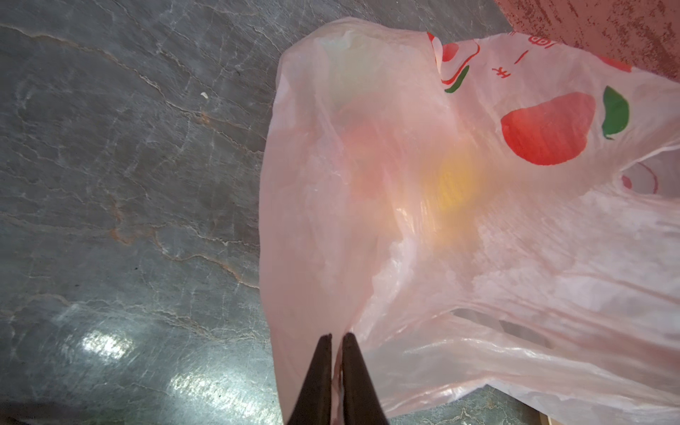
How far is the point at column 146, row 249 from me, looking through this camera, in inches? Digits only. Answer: 6.7
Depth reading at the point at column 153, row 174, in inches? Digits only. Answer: 7.0
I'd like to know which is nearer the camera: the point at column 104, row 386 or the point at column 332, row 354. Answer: point at column 332, row 354
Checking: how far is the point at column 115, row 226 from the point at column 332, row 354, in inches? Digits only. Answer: 6.9
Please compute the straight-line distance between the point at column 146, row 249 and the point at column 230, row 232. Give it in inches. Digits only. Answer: 2.2
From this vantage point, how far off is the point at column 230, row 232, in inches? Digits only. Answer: 7.7
